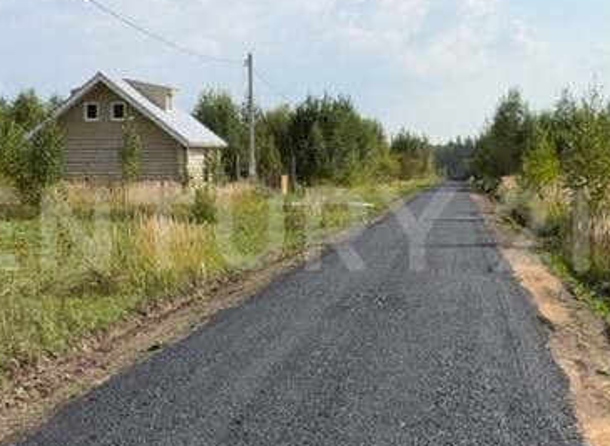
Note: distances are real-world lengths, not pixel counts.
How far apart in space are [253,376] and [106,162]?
102 feet

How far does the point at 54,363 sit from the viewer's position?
8.39m

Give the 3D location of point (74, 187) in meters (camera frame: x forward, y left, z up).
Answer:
(29.86, 7.70, 1.17)

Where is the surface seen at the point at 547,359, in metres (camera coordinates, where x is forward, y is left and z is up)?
(8.71, -2.26, -1.29)

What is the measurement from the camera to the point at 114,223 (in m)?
19.6

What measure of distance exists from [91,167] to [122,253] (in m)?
24.6

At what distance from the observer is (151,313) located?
37.3 feet

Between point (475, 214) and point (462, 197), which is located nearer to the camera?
point (475, 214)

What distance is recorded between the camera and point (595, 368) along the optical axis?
8.64m

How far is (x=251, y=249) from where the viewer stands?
18668mm

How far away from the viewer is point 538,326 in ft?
34.5

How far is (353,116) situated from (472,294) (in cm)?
4239

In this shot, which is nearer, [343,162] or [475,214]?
[475,214]

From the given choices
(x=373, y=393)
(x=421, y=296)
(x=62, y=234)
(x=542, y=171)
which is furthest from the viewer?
(x=542, y=171)

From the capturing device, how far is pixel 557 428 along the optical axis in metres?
6.41

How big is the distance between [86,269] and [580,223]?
11120 mm

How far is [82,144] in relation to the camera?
3760 centimetres

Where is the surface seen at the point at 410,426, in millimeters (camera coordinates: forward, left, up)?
(6250, -708, -1389)

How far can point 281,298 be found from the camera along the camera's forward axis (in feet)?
40.5

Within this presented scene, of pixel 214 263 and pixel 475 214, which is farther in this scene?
pixel 475 214

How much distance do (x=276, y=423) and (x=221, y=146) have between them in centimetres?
3957

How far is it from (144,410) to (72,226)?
43.4 feet

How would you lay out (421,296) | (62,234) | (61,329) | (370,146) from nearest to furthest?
(61,329)
(421,296)
(62,234)
(370,146)
